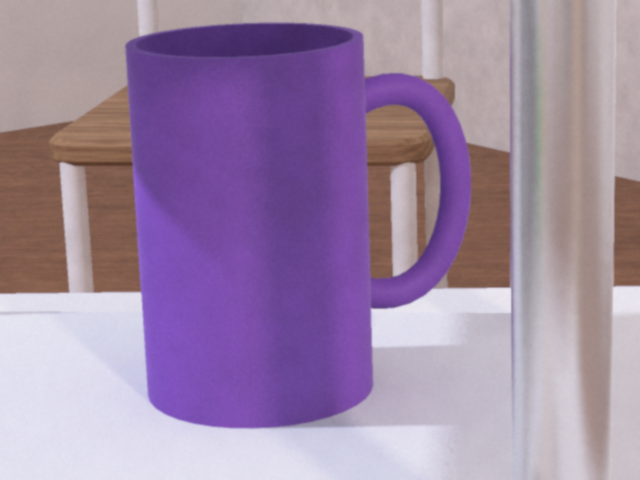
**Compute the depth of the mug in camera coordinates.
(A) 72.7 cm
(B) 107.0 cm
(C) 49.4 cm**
C

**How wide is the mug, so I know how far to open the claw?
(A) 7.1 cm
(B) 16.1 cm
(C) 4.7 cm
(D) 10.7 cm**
D

